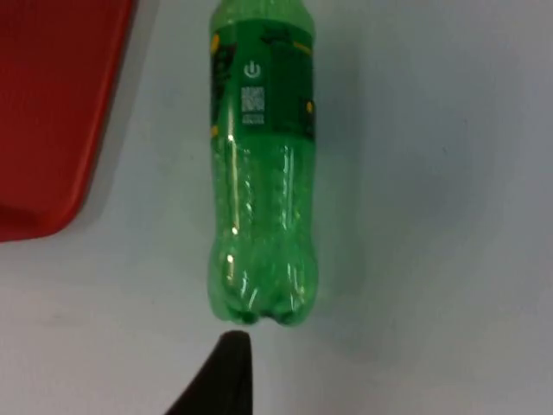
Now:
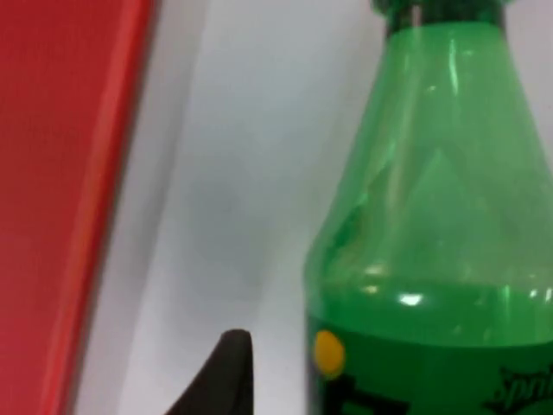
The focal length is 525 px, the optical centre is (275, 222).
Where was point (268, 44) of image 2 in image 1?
out of view
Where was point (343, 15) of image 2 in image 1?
out of view
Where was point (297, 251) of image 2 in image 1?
hidden
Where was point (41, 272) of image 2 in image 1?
[105, 56]
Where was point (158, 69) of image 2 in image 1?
out of view
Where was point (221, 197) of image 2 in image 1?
[190, 30]
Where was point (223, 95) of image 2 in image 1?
out of view
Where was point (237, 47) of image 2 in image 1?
out of view
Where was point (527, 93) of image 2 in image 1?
out of view
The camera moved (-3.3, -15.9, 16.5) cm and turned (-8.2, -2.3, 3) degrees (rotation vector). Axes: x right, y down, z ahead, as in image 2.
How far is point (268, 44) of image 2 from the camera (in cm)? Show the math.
Match in image 1: out of view, so can't triangulate
Depth by eye: about 15.1 cm
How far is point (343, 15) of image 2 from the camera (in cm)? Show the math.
Match in image 1: out of view, so can't triangulate
Depth by eye: about 15.1 cm
